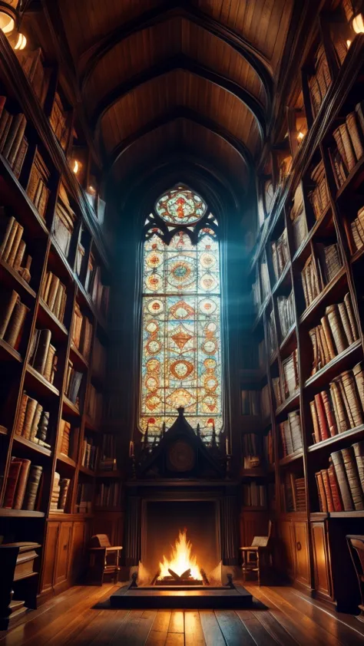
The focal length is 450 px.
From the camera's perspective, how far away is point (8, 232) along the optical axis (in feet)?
10.9

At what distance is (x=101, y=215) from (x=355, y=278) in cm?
413

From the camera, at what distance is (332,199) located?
345cm

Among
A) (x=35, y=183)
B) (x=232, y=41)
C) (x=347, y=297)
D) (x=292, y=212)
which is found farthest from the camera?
(x=232, y=41)

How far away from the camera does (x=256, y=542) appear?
4.71 m

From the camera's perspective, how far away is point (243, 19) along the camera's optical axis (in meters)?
5.46

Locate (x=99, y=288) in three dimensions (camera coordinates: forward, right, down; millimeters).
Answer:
(6188, -1126, -477)

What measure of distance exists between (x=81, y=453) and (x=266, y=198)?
3992 millimetres

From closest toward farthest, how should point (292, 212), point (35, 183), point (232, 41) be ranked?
point (35, 183)
point (292, 212)
point (232, 41)

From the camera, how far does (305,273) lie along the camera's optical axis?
4203 millimetres

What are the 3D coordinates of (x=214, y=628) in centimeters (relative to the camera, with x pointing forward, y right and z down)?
(262, 19, 177)

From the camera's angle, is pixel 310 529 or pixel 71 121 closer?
pixel 310 529

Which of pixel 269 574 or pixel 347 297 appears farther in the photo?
pixel 269 574

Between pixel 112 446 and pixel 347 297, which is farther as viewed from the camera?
pixel 112 446

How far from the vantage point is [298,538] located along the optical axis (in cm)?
403

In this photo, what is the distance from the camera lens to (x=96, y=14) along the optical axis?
5.21m

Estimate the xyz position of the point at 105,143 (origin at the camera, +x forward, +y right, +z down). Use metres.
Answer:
(6.66, -1.12, -2.63)

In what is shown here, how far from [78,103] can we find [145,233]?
7.97 feet

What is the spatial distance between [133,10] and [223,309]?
3.96 m

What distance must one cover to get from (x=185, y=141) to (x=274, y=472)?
5394 millimetres

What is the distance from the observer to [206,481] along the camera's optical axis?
5.29 meters

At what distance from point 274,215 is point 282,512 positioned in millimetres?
3211

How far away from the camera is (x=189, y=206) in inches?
297
